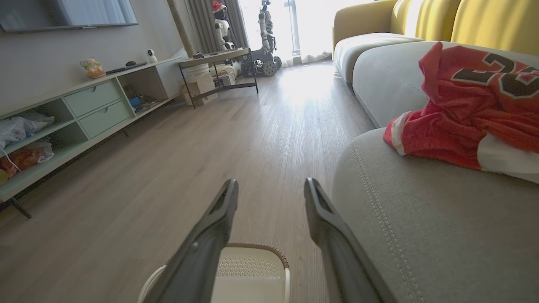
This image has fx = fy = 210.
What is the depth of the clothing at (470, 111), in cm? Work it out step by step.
Physical size ≈ 14.4 cm
Opposite edges: (459, 165), (483, 51)
Size in pixels = √((483 − 459)² + (165 − 51)²) = 116 px
Distance from the camera = focal length × physical size / size in pixels = 210 × 14.4 / 116 = 26.1 cm
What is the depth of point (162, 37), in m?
2.672
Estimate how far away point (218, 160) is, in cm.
122.6
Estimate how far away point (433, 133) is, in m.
0.273
